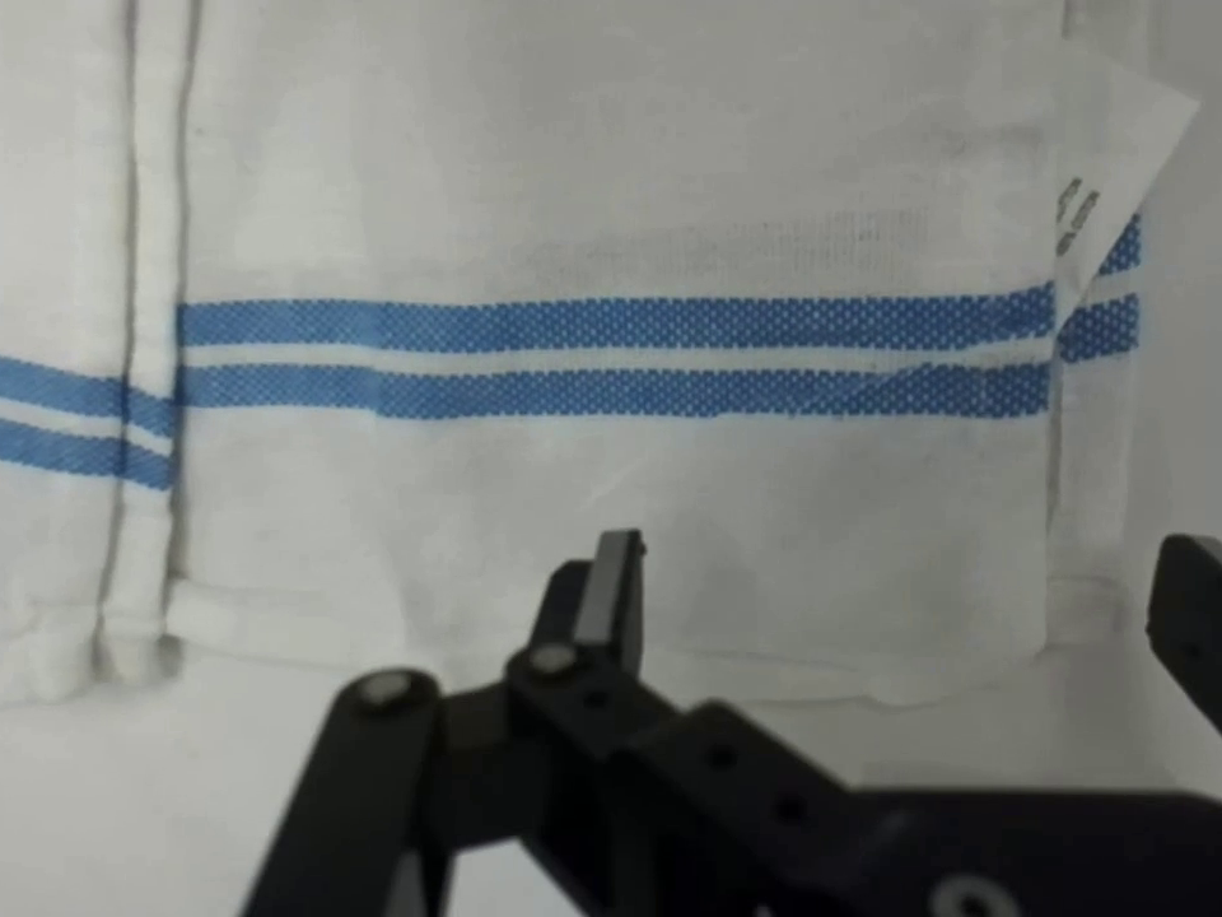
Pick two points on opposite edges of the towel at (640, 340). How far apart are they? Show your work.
Physical span ≈ 18.6 cm
Edges: (180, 326), (1051, 353)
Apparent span = √((1051 − 180)² + (353 − 326)²) = 871 px
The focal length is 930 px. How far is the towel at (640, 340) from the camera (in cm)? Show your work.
Depth = focal length × physical span / apparent span = 930 × 18.6 / 871 = 19.9 cm
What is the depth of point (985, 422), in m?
0.174
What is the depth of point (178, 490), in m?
0.225
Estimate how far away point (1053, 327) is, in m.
0.167
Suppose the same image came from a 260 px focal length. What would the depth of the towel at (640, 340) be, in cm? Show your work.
Depth = focal length × physical span / apparent span = 260 × 18.6 / 871 = 5.6 cm
